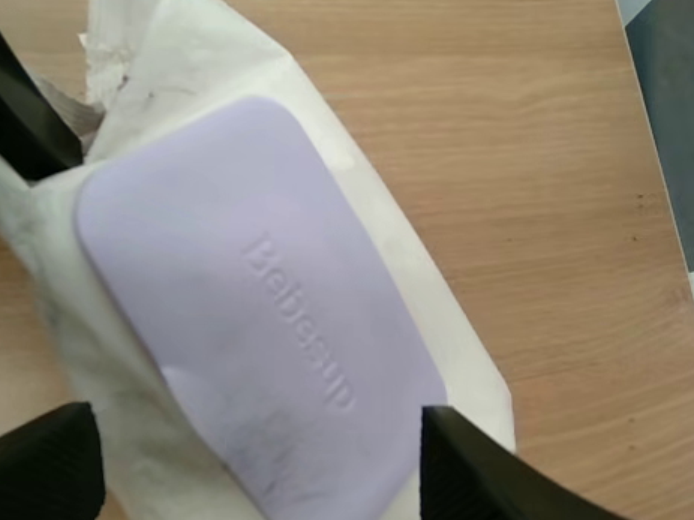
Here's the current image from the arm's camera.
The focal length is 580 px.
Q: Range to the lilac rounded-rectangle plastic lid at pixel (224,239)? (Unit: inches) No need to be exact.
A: Estimated at 5in.
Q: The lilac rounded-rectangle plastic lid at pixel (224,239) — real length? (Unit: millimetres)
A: 109mm end to end.
